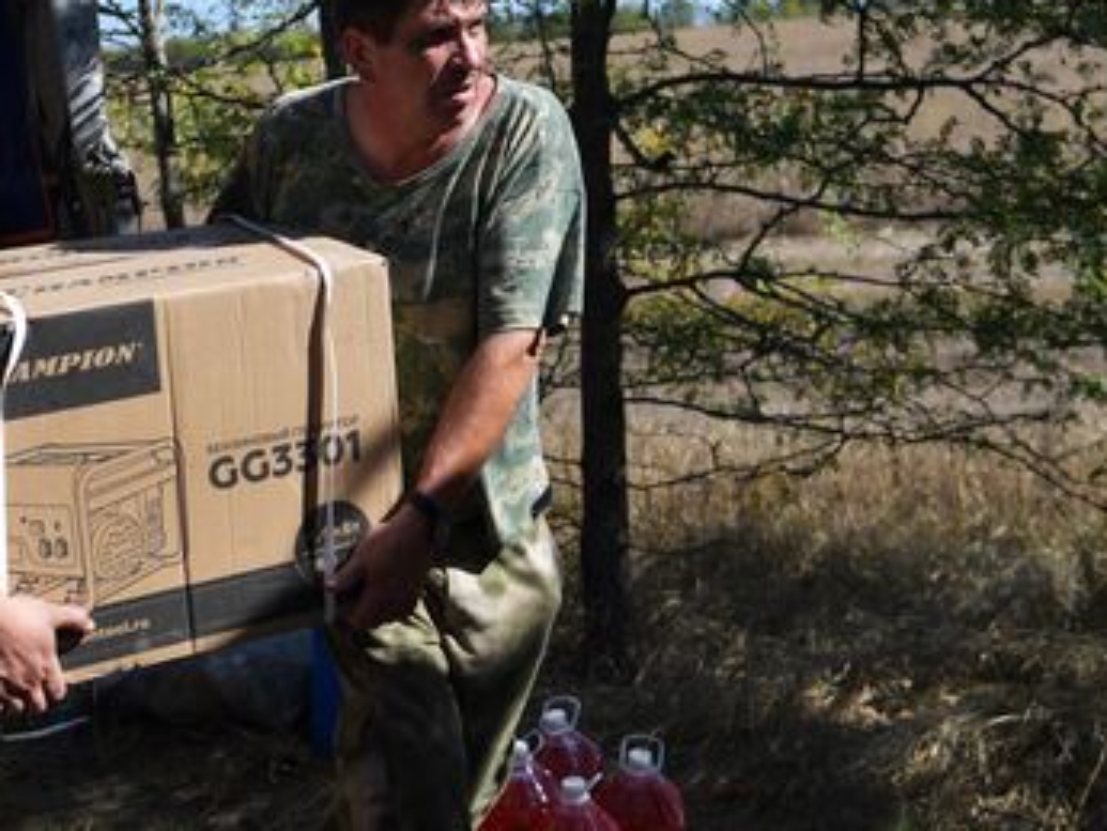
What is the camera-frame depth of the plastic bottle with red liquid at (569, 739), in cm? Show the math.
Opposite edges: (558, 696), (597, 781)
Real span across the line of sight ≈ 16.9 cm
Apparent span = √((597 - 558)² + (781 - 696)²) = 94 px
Focal length ≈ 1760 px
Distance from the camera = focal length × real span / apparent span = 1760 × 16.9 / 94 = 316.4 cm
